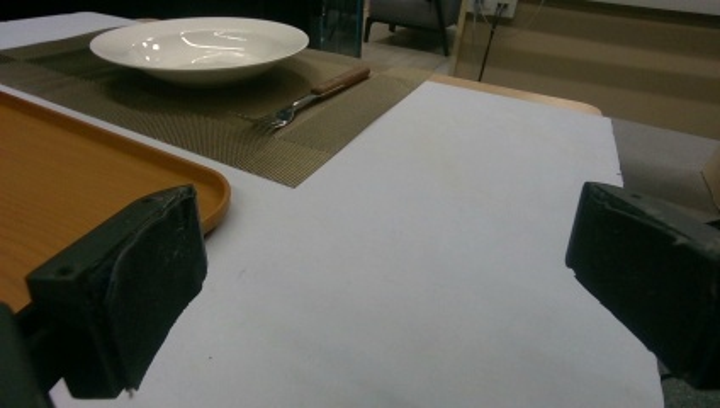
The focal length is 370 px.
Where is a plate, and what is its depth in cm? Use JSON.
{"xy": [199, 45], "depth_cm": 44.5}
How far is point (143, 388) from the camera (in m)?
0.130
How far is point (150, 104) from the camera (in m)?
0.334
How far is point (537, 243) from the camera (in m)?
0.203
